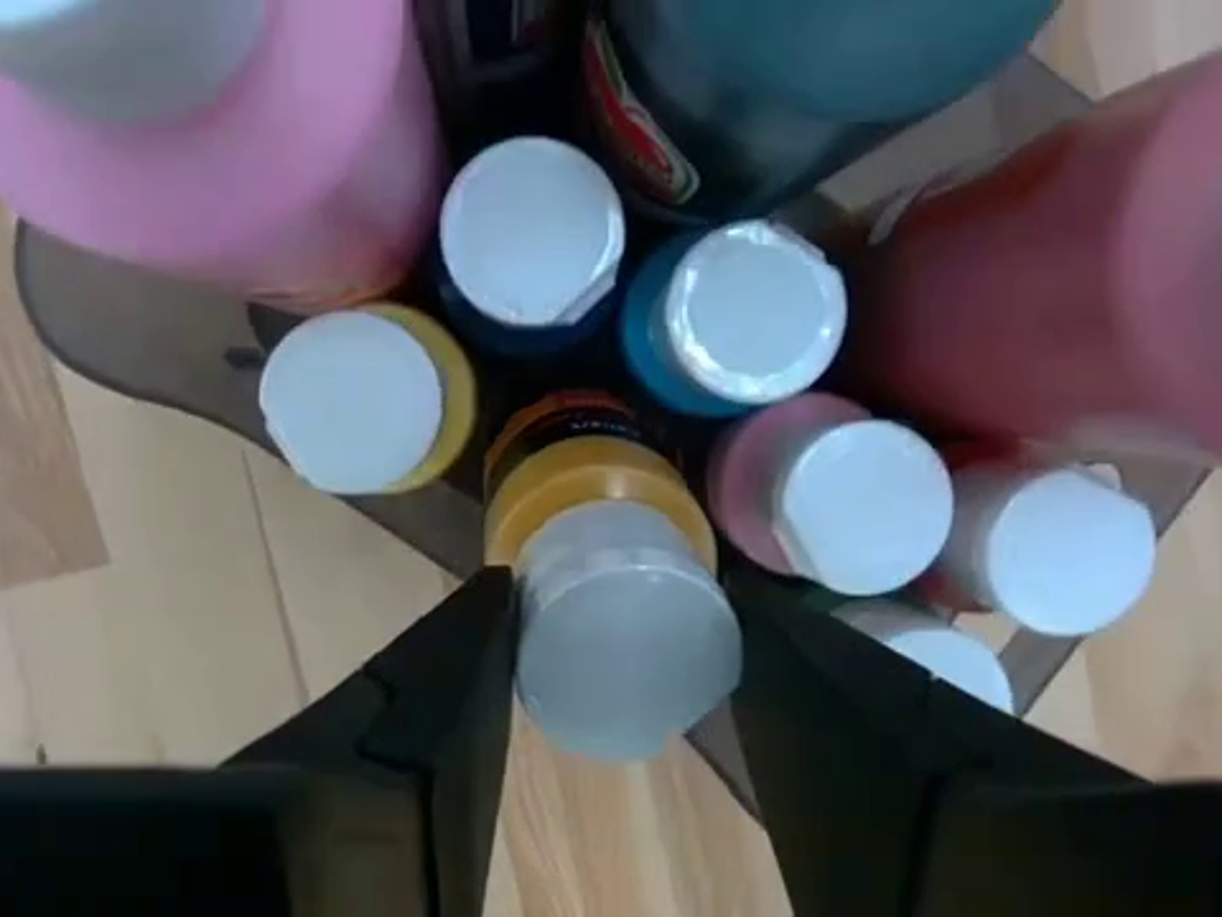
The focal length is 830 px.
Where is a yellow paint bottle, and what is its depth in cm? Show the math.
Location: (367, 396)
Edges: (260, 398), (474, 398)
Size in the image = 474 - 260 = 214 px
True size ≈ 3.3 cm
Distance = focal length × true size / size in the image = 830 × 3.3 / 214 = 12.8 cm
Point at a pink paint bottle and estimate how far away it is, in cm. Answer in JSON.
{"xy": [202, 136], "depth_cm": 7.9}
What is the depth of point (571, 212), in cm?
12.2
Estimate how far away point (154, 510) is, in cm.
22.4
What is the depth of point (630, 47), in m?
0.108
